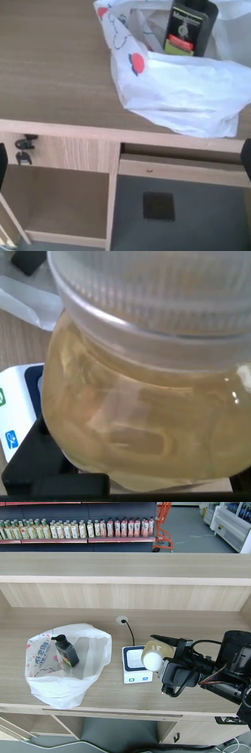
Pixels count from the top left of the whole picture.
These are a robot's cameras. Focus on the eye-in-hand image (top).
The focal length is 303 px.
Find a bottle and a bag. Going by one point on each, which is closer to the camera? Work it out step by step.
Bottle: at (192, 27), depth ≈ 43.7 cm
Bag: at (197, 68), depth ≈ 36.3 cm
Depths: 36.3 < 43.7
Answer: bag
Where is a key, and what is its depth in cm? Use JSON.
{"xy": [23, 156], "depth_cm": 49.7}
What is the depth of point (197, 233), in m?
1.087
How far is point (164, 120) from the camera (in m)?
0.408
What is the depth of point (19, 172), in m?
0.848
